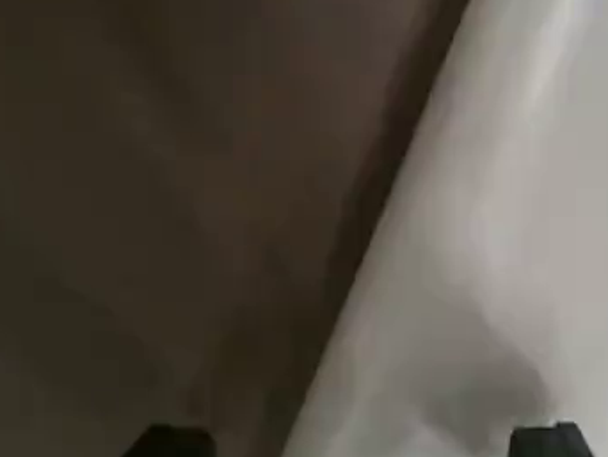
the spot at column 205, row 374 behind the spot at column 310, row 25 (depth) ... 3 cm
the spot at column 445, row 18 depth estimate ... 12 cm
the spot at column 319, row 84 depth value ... 13 cm
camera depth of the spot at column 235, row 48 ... 13 cm
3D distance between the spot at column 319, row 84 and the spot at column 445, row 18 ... 3 cm
